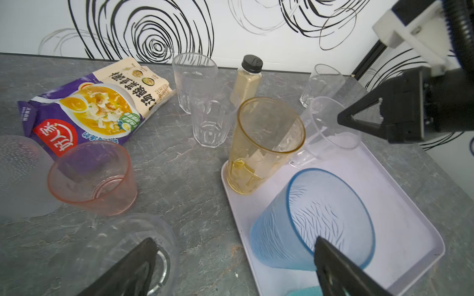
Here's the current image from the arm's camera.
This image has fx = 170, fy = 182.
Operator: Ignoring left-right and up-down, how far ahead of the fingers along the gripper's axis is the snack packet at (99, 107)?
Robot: Roughly 0.240 meters.
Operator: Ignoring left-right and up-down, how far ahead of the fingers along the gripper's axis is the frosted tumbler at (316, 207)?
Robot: Roughly 0.089 meters.
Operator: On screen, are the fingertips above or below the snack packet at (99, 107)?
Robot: The fingertips appear below the snack packet at (99, 107) in the frame.
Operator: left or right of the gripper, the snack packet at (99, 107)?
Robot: It's left for the snack packet at (99, 107).
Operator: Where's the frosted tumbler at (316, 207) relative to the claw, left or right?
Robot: right
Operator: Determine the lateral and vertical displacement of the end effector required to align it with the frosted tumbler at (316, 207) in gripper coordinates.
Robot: It's 0.101 meters right and 0.061 meters down.
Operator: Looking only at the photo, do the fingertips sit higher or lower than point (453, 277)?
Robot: In the photo, the fingertips appear higher than point (453, 277).
